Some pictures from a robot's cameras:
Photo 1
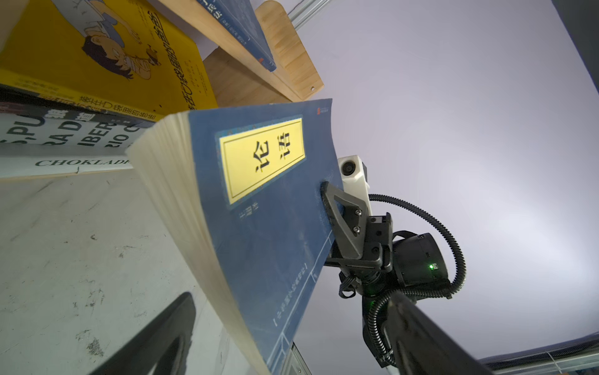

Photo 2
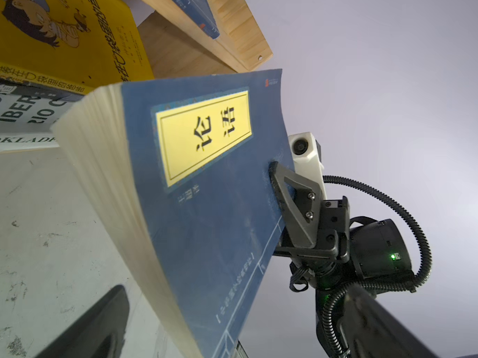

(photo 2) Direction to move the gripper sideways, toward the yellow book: left.
